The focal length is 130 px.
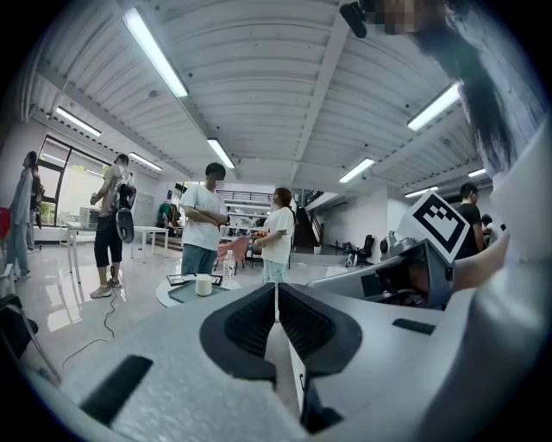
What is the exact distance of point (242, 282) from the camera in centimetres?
232.2

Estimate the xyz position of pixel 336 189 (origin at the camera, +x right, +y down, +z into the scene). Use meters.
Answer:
(2.174, -1.133, 4.443)

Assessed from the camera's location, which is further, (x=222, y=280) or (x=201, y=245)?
(x=201, y=245)

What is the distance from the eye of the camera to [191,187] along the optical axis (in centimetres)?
107.6

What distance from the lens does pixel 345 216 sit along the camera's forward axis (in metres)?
5.50

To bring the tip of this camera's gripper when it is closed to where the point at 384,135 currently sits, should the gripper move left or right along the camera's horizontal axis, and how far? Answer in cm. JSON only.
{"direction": "right", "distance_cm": 201.6}

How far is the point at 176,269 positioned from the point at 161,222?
3361 millimetres

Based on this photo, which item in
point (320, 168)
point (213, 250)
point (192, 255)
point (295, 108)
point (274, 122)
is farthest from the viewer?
point (320, 168)

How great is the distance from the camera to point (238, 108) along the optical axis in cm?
169.3

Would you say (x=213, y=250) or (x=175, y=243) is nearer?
(x=213, y=250)

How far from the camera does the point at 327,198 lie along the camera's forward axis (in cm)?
507.3

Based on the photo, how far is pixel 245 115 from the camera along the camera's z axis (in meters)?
1.85

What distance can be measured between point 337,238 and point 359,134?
14.444ft

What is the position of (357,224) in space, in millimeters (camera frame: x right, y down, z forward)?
(3368, 148, 4963)

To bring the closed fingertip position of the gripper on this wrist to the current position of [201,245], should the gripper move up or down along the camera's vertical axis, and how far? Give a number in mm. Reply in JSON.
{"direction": "down", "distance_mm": 163}

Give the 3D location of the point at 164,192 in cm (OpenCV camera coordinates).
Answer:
(-473.2, -115.8, 440.0)

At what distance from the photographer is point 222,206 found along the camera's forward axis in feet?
4.34

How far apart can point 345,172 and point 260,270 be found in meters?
3.64

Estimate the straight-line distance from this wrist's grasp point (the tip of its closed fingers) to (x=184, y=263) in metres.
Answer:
1.16

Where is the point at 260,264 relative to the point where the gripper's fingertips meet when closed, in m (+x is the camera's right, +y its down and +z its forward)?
(-0.475, 1.214, 3.500)

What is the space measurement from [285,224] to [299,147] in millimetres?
2022

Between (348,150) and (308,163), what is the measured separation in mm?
997

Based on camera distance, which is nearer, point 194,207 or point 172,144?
point 194,207

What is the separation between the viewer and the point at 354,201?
5.26 meters

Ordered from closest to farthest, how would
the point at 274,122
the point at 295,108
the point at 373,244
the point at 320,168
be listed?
the point at 295,108 → the point at 274,122 → the point at 320,168 → the point at 373,244

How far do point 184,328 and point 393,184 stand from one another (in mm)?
5264

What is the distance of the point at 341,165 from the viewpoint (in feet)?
10.38
